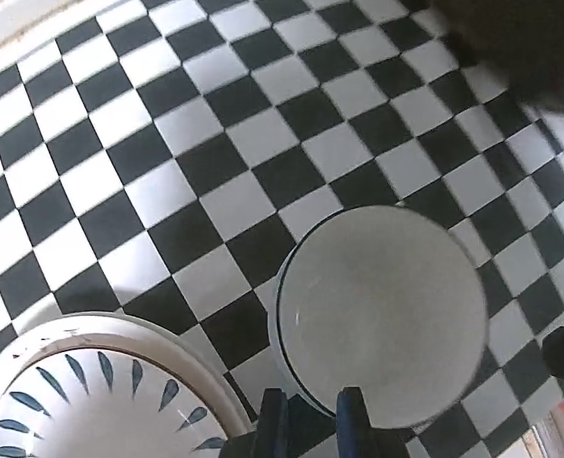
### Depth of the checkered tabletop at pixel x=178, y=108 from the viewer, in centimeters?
31.9 cm.

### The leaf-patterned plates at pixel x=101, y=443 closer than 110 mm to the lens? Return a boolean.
False

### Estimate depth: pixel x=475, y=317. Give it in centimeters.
19.9 cm.

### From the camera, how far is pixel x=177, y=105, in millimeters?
320 mm.

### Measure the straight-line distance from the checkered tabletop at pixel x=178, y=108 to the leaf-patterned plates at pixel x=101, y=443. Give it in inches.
9.8 in.

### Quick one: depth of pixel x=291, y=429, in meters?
0.266 m.

